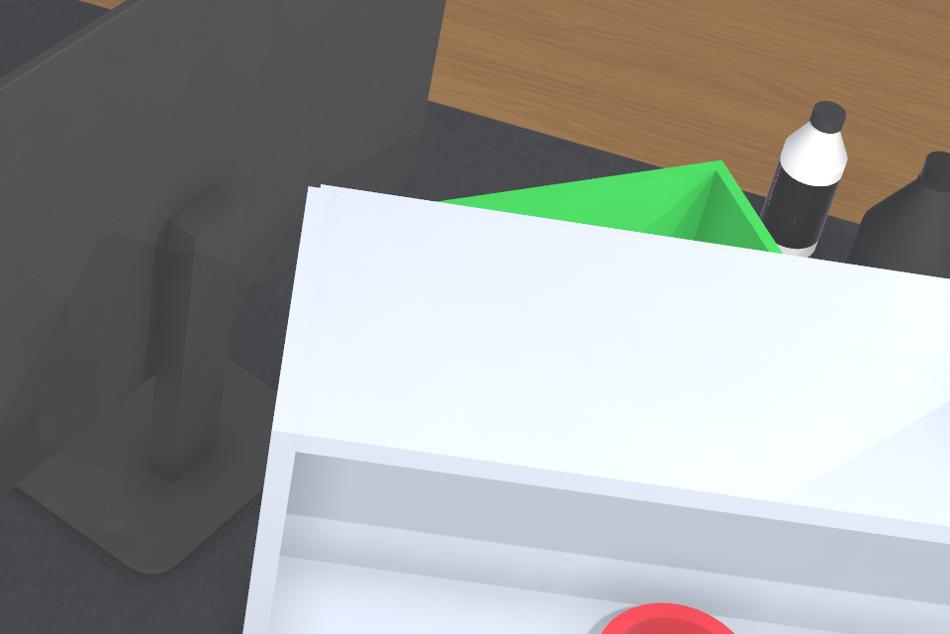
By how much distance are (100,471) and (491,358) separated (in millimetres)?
760

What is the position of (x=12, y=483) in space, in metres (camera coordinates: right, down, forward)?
(-0.332, 0.119, 1.610)

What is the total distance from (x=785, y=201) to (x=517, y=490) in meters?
0.82

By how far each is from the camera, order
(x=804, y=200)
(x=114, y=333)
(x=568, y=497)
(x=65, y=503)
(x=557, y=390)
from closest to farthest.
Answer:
1. (x=557, y=390)
2. (x=568, y=497)
3. (x=114, y=333)
4. (x=65, y=503)
5. (x=804, y=200)

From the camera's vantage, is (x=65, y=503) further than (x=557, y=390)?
Yes

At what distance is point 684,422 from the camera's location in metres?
1.08

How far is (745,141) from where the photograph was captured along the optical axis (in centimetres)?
343.3

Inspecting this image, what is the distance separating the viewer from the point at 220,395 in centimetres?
176.6

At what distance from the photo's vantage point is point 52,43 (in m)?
2.15

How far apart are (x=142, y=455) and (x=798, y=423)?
0.82 meters

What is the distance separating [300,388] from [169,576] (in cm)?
71.1

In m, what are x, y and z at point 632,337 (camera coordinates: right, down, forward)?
(0.078, 0.010, 1.113)

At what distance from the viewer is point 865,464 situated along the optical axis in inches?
42.40

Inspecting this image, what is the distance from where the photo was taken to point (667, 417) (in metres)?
1.08

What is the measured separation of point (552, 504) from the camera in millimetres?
1317

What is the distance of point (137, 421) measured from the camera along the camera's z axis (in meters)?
1.82

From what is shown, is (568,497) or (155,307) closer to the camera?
(568,497)

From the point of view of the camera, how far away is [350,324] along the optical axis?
108.8 centimetres

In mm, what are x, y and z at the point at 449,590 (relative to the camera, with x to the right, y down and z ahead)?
(-15, 166, 1364)

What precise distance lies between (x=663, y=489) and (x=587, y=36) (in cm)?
256.3

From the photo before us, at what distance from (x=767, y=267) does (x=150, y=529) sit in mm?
730

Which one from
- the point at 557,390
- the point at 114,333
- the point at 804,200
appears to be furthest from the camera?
the point at 804,200
